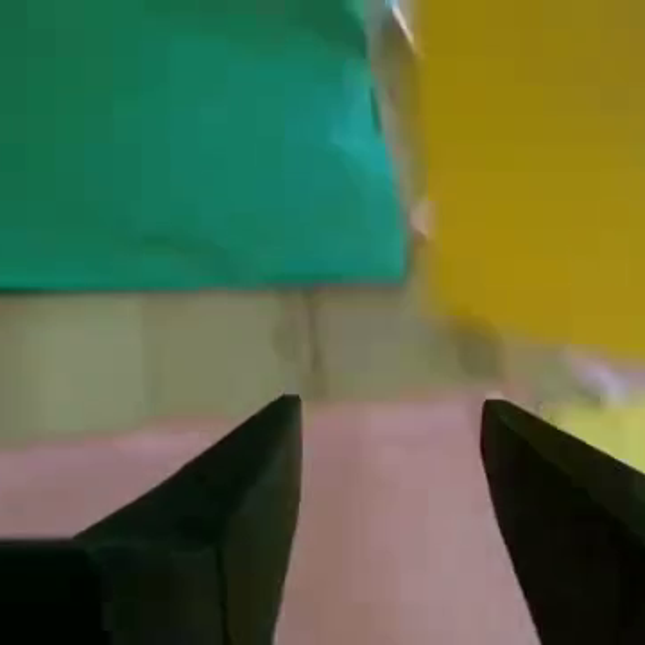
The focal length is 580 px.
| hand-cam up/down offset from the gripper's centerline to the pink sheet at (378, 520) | down by 14.6 centimetres |
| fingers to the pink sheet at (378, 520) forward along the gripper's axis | 15.1 centimetres |
